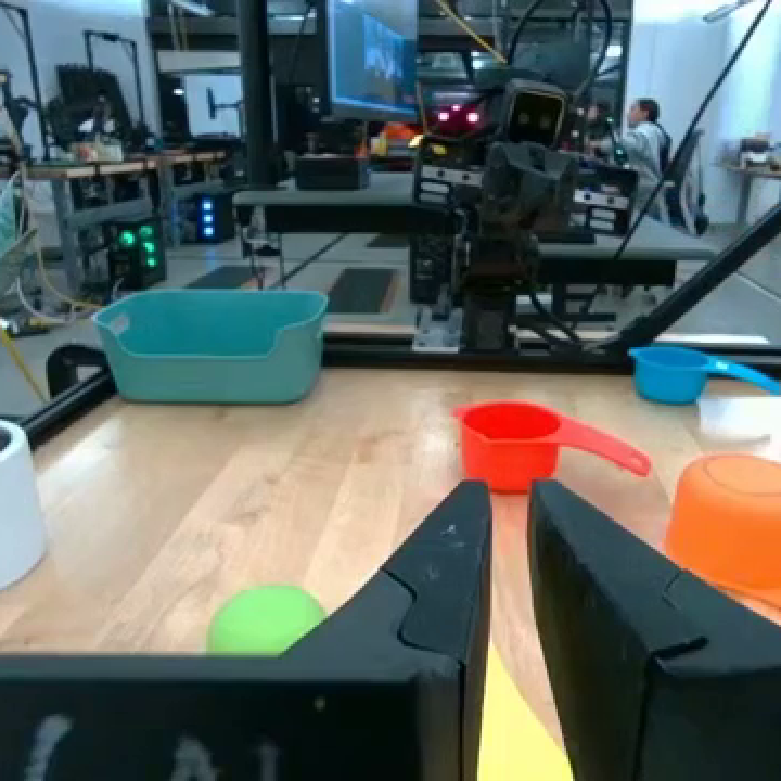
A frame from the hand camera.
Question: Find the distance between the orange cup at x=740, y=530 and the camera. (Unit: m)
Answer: 0.371 m

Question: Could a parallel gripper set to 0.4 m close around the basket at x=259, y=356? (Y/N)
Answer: Y

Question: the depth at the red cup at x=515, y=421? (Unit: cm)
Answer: 53.6 cm

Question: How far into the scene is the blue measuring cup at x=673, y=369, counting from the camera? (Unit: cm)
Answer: 66.1 cm

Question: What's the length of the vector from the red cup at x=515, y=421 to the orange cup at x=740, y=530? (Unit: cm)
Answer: 20.2 cm

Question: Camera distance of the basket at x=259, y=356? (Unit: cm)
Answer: 63.1 cm

